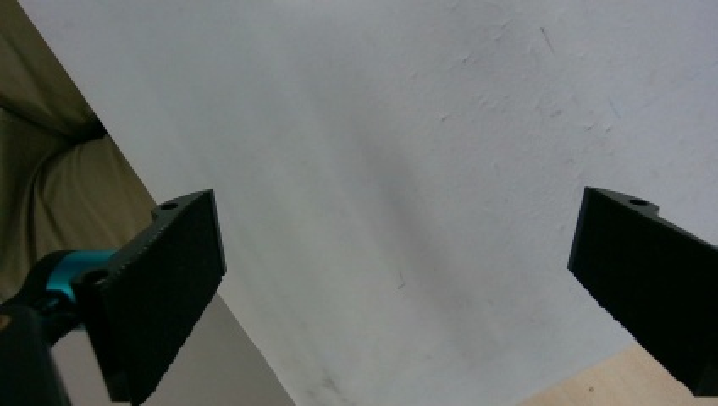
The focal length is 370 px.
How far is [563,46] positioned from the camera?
0.196 meters

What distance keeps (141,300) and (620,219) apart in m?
0.099

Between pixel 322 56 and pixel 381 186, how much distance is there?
80mm

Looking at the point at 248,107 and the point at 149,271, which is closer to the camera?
the point at 149,271

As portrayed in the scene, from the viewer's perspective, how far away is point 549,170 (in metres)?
0.205

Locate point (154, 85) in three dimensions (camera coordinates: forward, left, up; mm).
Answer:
(211, 117, 68)

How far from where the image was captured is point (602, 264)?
0.086 meters

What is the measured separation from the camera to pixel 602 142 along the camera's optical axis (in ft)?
0.662

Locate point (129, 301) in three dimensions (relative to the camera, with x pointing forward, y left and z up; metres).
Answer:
(0.064, 0.040, -0.017)

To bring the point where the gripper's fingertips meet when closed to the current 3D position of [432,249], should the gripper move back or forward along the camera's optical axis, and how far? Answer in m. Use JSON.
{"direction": "forward", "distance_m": 0.103}

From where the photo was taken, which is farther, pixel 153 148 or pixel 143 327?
pixel 153 148

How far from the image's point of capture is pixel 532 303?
0.216 meters

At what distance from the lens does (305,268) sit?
22.1cm

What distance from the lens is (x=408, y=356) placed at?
0.736 ft

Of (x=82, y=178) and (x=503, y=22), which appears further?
(x=82, y=178)

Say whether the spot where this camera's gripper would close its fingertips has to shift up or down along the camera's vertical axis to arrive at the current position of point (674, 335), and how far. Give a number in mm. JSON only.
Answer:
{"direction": "down", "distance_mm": 19}

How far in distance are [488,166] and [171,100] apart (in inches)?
7.29

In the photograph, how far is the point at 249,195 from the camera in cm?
21.7

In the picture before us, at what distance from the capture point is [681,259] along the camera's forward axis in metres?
0.067

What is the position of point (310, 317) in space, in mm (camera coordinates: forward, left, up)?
(225, 29, -70)

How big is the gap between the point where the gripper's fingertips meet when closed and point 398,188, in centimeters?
10.1

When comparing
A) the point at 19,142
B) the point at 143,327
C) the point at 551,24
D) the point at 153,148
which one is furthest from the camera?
the point at 19,142

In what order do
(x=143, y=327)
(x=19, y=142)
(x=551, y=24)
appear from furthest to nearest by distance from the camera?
(x=19, y=142) > (x=551, y=24) > (x=143, y=327)

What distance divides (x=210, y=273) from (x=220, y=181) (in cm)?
13.2

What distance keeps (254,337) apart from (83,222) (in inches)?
9.73

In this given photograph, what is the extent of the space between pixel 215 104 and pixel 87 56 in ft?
0.262

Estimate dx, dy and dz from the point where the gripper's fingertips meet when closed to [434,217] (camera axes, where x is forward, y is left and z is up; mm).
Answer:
(100, -35, -2)
